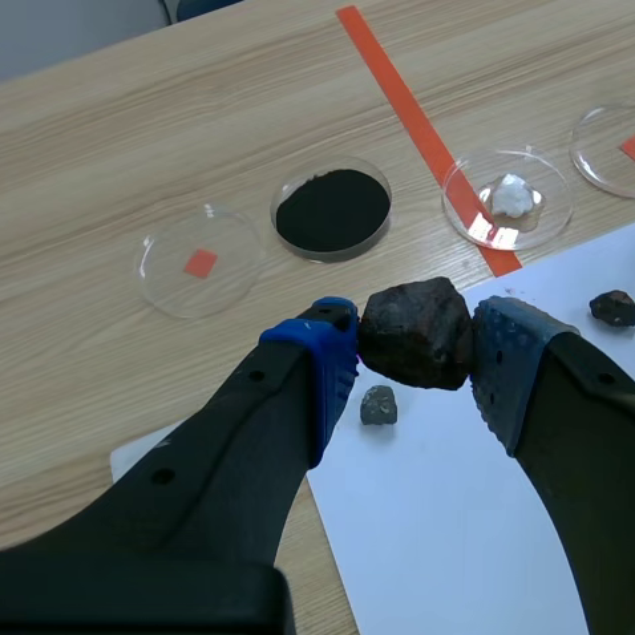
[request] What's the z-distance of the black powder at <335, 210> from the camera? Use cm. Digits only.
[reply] 37.9
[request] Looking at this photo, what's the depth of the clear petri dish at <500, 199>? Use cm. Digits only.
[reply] 36.0
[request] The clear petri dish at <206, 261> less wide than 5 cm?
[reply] no
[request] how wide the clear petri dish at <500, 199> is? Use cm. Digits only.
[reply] 9.1
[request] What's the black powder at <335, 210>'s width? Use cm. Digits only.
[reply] 8.2
